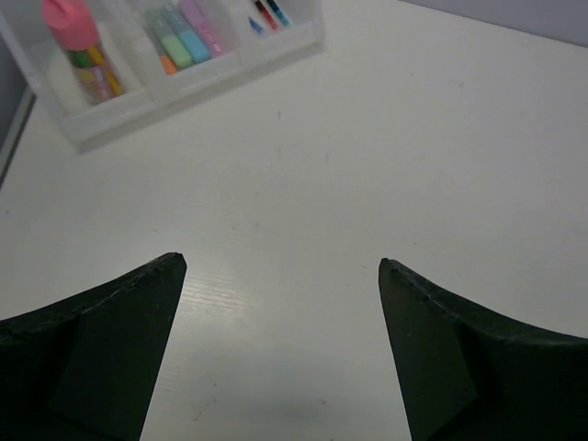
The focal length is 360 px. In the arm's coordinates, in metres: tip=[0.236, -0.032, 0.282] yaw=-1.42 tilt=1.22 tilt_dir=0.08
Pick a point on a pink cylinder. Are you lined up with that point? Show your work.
Pink cylinder: at (78, 41)
Going straight down, the gripper lands at: (243, 316)
Gap right in the image: about -0.181 m
Gap up in the image: about 0.247 m
Image right, in the arm's axes = (cos(yaw), sin(yaw)) = (cos(-1.42), sin(-1.42)) = (0.150, -0.989)
Image up, in the arm's axes = (-sin(yaw), cos(yaw)) = (0.989, 0.150)
Move = gap right * image right + gap up * image up = -0.181 * (0.150, -0.989) + 0.247 * (0.989, 0.150) = (0.217, 0.216) m
Target = tip + move = (0.236, -0.032) + (0.217, 0.216) = (0.453, 0.184) m
Length of the move = sqrt(0.217^2 + 0.216^2) = 0.306 m
Lined up (within 0.02 m)? 0.306 >= 0.02, so no
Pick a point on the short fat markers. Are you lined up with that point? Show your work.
Short fat markers: at (184, 37)
Going straight down, the gripper lands at: (243, 316)
Gap right in the image: about -0.101 m
Gap up in the image: about 0.358 m
Image right, in the arm's axes = (cos(yaw), sin(yaw)) = (cos(-1.42), sin(-1.42)) = (0.150, -0.989)
Image up, in the arm's axes = (-sin(yaw), cos(yaw)) = (0.989, 0.150)
Move = gap right * image right + gap up * image up = -0.101 * (0.150, -0.989) + 0.358 * (0.989, 0.150) = (0.339, 0.154) m
Target = tip + move = (0.236, -0.032) + (0.339, 0.154) = (0.575, 0.122) m
Length of the move = sqrt(0.339^2 + 0.154^2) = 0.372 m
Lined up (within 0.02 m)? 0.372 >= 0.02, so no
